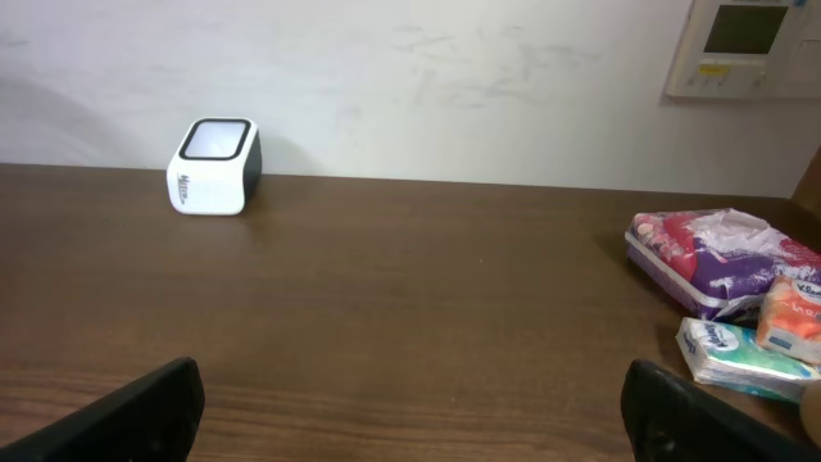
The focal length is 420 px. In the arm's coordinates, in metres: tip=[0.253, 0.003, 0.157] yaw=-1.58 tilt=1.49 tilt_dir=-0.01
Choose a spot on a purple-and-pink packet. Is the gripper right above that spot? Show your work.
Purple-and-pink packet: pixel (719, 257)
Spot straight below the gripper: below the picture
Error right in the picture ≈ 0.268 m
Error up in the picture ≈ 0.230 m
Picture right, in the arm's axes = (cos(yaw), sin(yaw)) = (cos(-1.58), sin(-1.58)) = (-0.009, -1.000)
Picture up, in the arm's axes = (-sin(yaw), cos(yaw)) = (1.000, -0.009)
Move = error right × picture right + error up × picture up = 0.268 × (-0.009, -1.000) + 0.230 × (1.000, -0.009) = (0.228, -0.270) m
New position = tip + move = (0.253, 0.003) + (0.228, -0.270) = (0.481, -0.267) m
Length of the move = √(0.228² + (-0.270)²) = 0.353 m
Lined up (within 0.02 m)? 0.353 ≥ 0.02, so no
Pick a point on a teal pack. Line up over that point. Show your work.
Teal pack: pixel (735, 356)
Spot straight below the gripper: below the picture
Error right in the picture ≈ 0.231 m
Error up in the picture ≈ 0.141 m
Picture right, in the arm's axes = (cos(yaw), sin(yaw)) = (cos(-1.58), sin(-1.58)) = (-0.009, -1.000)
Picture up, in the arm's axes = (-sin(yaw), cos(yaw)) = (1.000, -0.009)
Move = error right × picture right + error up × picture up = 0.231 × (-0.009, -1.000) + 0.141 × (1.000, -0.009) = (0.139, -0.232) m
New position = tip + move = (0.253, 0.003) + (0.139, -0.232) = (0.392, -0.229) m
Length of the move = √(0.139² + (-0.232)²) = 0.270 m
Lined up already (within 0.02 m)? 0.270 ≥ 0.02, so no
